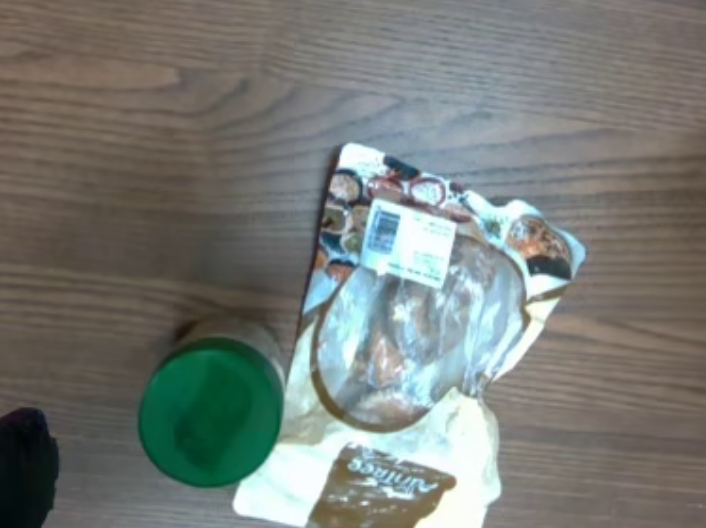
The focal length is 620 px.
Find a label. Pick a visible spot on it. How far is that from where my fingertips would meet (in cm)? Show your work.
Where the fingertips would meet: pixel (352, 445), depth ≈ 9.5 cm
Label: pixel (412, 236), depth ≈ 34.0 cm
Ahead = object depth - fingertip depth = 34.0 - 9.5 = 24.5 cm
Right of the fingertips ≈ 3.1 cm
Down from the fingertips ≈ -3.0 cm
Total distance = √(ahead² + right² + down²) = √(24.5² + 3.1² + (-3.0)²) = 24.9 cm
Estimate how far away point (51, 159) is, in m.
0.349
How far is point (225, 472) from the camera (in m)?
0.281
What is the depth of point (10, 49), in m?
0.344
